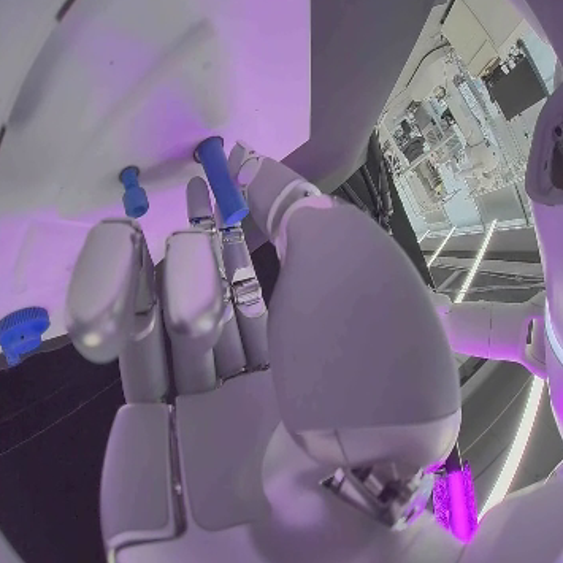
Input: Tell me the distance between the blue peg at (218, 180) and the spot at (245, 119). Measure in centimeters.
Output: 4.1 cm
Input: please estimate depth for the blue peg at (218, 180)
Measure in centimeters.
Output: 11.5 cm
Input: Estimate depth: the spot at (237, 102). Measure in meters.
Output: 0.106 m
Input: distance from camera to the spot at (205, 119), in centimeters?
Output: 10.2 cm
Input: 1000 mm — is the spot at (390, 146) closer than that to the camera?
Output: nope
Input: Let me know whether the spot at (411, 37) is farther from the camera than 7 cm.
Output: yep
